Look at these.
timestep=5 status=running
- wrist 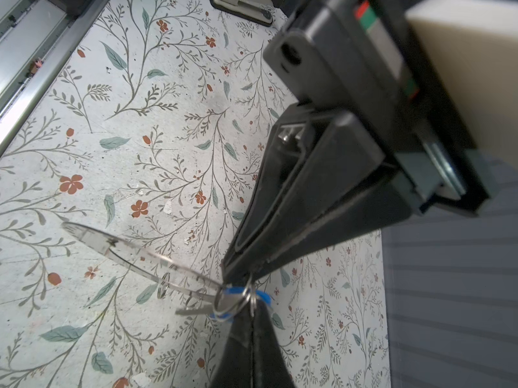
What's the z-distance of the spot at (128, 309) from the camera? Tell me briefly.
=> 214 millimetres, roughly.
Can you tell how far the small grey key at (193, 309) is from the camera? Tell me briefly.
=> About 253 millimetres from the camera.
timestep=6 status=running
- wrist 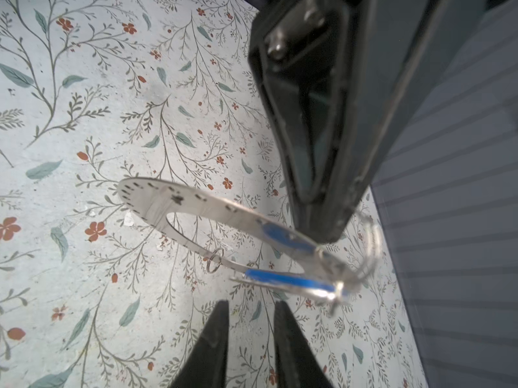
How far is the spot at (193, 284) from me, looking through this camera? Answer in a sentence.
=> I'd say 256 millimetres.
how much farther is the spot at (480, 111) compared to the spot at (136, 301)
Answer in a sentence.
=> It's 247 millimetres farther away.
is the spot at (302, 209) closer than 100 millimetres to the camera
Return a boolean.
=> True
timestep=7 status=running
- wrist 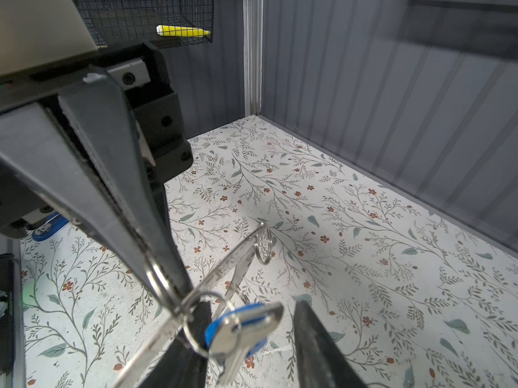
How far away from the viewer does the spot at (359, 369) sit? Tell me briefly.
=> Maybe 296 millimetres.
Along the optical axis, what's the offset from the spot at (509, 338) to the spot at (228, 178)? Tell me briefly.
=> 235 millimetres.
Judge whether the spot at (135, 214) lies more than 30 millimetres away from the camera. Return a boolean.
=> True
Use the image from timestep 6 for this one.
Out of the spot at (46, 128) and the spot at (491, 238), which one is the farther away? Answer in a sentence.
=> It would be the spot at (491, 238).
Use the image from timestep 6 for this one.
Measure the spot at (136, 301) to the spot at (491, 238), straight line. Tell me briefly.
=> Looks like 617 millimetres.
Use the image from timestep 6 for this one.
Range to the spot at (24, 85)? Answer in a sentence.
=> The spot at (24, 85) sits about 216 millimetres away.
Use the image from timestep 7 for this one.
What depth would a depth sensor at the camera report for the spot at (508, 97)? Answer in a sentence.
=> The spot at (508, 97) sits about 368 millimetres away.
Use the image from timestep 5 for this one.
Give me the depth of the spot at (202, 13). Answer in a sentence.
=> It's roughly 350 millimetres from the lens.
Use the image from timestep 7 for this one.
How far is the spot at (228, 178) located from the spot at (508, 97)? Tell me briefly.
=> Roughly 540 millimetres in a straight line.
